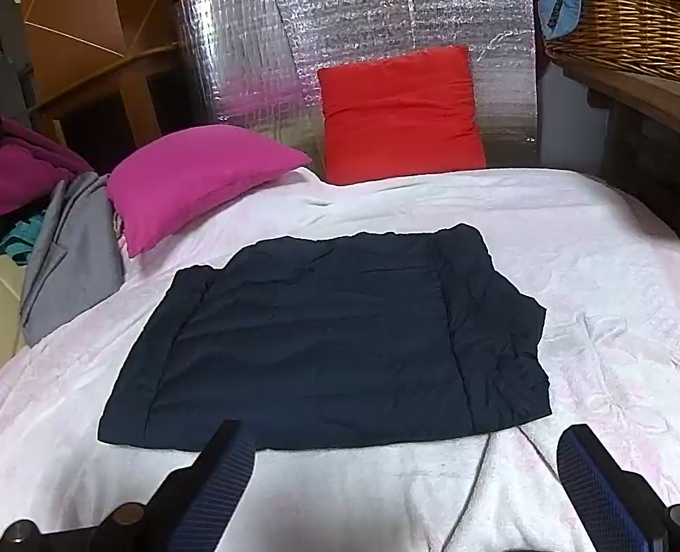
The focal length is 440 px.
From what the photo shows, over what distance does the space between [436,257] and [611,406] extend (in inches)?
13.15

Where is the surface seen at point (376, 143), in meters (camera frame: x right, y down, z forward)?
(0.087, -0.343, 1.083)

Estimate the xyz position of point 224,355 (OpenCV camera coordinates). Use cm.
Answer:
(-15.4, 10.3, 55.3)

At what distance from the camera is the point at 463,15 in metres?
1.03

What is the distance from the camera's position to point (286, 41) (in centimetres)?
115.6

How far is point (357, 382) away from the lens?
1.520 ft

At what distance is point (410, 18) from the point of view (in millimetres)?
1068

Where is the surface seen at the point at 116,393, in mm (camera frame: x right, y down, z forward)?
(-301, 148, 505)

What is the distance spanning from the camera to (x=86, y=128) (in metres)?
1.13

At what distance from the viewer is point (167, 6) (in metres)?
1.16

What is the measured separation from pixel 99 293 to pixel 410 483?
75.9cm

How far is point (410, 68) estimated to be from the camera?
1102 mm

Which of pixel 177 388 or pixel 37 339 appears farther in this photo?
pixel 37 339

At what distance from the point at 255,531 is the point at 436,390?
0.764 ft

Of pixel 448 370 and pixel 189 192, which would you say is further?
pixel 189 192

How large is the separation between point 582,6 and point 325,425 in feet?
2.88

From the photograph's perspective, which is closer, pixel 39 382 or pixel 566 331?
pixel 566 331

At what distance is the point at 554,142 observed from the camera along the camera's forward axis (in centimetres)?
118.2

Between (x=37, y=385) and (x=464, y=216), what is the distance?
2.816 feet

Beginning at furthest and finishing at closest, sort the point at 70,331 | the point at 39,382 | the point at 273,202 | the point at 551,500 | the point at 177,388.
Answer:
the point at 273,202
the point at 70,331
the point at 39,382
the point at 177,388
the point at 551,500

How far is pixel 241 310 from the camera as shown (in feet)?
2.08

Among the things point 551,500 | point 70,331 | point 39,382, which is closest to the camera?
point 551,500

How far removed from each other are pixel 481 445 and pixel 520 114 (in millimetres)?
1088
